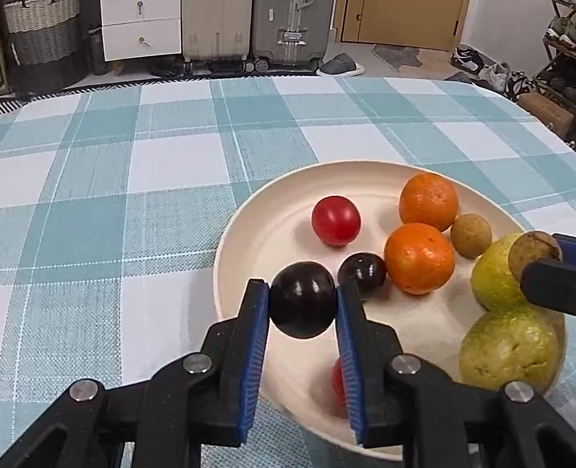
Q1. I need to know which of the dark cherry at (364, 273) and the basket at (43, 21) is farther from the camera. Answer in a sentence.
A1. That's the basket.

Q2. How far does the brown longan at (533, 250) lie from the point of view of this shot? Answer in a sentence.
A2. The depth is 15.9 cm.

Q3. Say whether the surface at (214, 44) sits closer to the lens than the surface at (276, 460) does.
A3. nope

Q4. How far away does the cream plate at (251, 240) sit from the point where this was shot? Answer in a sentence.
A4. Its depth is about 24.5 cm.

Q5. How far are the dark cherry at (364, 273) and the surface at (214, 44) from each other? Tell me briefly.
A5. ~166.8 cm

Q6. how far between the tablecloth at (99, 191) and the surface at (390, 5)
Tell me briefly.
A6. Estimated: 240.0 cm.

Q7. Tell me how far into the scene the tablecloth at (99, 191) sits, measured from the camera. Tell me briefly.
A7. Approximately 28.9 cm.

